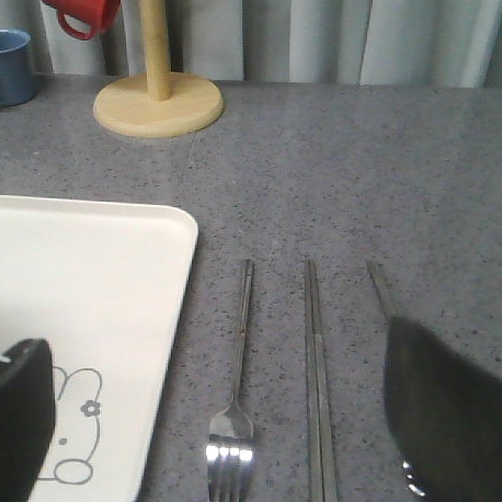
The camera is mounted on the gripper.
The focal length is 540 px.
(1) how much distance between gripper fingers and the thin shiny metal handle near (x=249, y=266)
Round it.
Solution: 29 centimeters
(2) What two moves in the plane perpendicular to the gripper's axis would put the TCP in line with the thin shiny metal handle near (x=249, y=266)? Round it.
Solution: 2 centimeters right / 10 centimeters down
